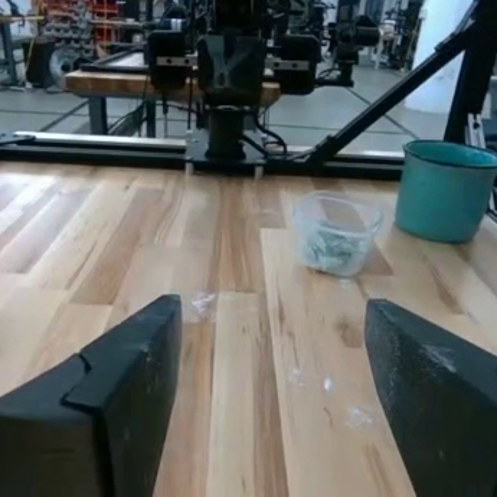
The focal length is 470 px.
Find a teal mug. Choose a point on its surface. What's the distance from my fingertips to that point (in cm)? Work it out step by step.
Where the fingertips would meet: pixel (281, 323), depth: about 11.0 cm
Teal mug: pixel (451, 170), depth: about 50.6 cm
Ahead = object depth - fingertip depth = 50.6 - 11.0 = 39.6 cm
Right of the fingertips: about 22.2 cm
Down from the fingertips: about -9.7 cm
Distance = sqrt(ahead^2 + right^2 + down^2) = sqrt(39.6^2 + 22.2^2 + (-9.7)^2) = 46.4 cm
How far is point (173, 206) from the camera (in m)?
0.60
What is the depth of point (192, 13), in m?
0.54
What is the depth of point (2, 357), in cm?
33.2
